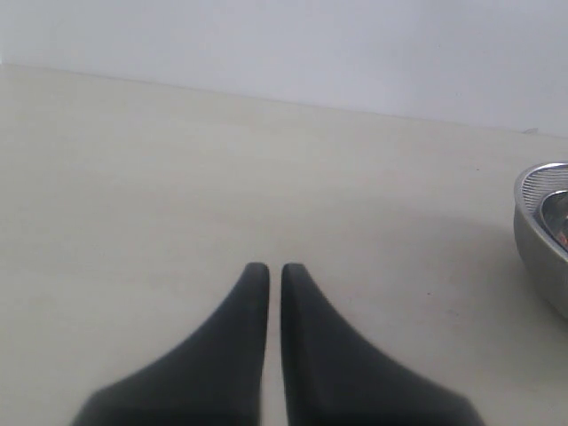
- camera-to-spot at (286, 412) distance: 25.3 centimetres
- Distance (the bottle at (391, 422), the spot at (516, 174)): no bottle visible
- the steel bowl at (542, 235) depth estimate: 29.9 centimetres
